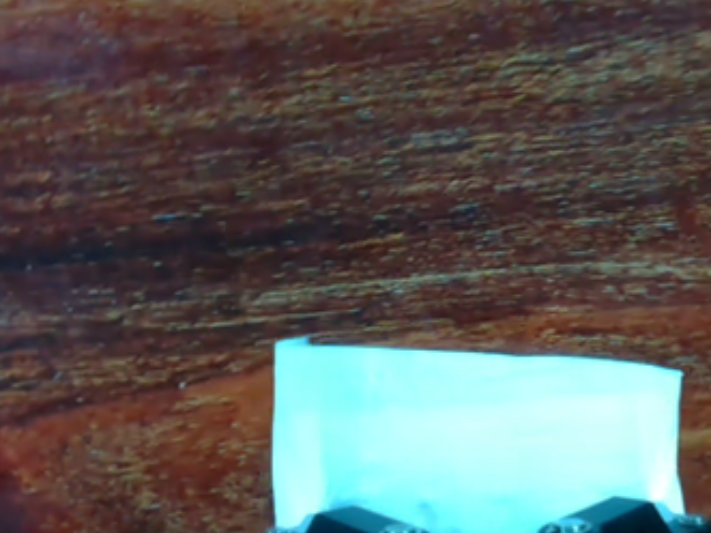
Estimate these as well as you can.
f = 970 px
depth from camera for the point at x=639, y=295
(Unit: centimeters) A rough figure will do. 36 cm
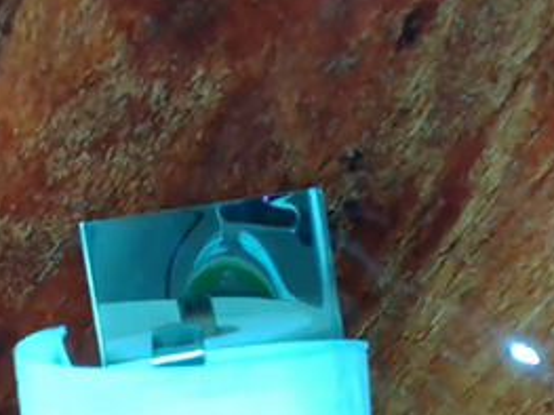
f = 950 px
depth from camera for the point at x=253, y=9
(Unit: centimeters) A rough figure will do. 39 cm
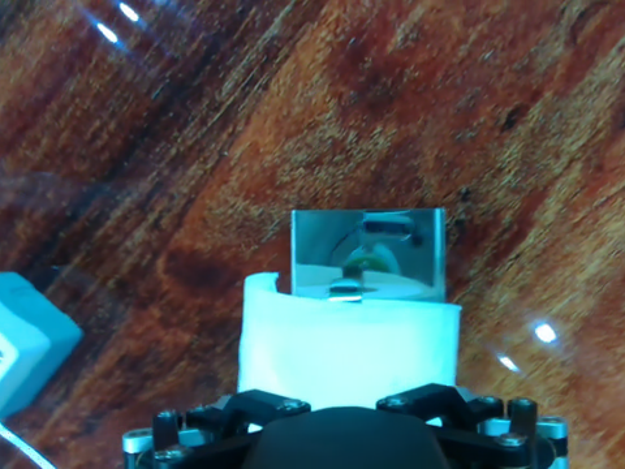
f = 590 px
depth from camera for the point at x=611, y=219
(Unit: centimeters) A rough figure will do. 36 cm
